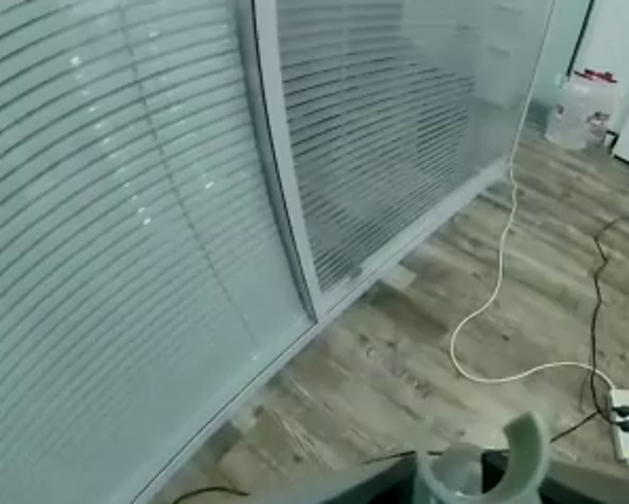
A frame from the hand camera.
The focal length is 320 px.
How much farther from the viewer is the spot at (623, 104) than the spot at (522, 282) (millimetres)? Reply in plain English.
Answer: 609 mm, approximately.
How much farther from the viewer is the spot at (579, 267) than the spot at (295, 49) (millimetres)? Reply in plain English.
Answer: 408 mm, approximately.
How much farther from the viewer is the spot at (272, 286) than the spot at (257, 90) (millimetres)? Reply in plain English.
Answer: 277 mm, approximately.
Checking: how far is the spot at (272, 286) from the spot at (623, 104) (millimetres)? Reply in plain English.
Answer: I get 2707 mm.
